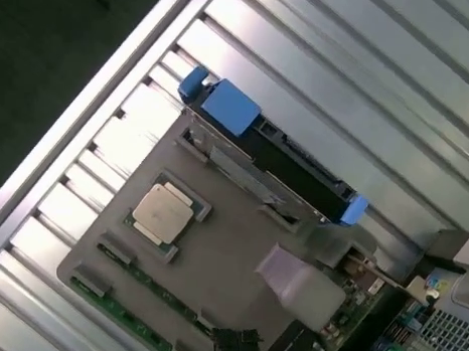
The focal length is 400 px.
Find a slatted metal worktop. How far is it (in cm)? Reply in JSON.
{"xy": [378, 49], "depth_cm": 37.5}
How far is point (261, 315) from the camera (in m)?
0.358
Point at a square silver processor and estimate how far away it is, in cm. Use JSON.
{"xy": [162, 212], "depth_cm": 34.3}
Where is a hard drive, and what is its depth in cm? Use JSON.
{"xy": [298, 176], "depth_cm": 21.3}
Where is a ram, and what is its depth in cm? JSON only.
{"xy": [130, 320], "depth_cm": 33.9}
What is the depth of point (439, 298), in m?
0.321
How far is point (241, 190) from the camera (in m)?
0.360
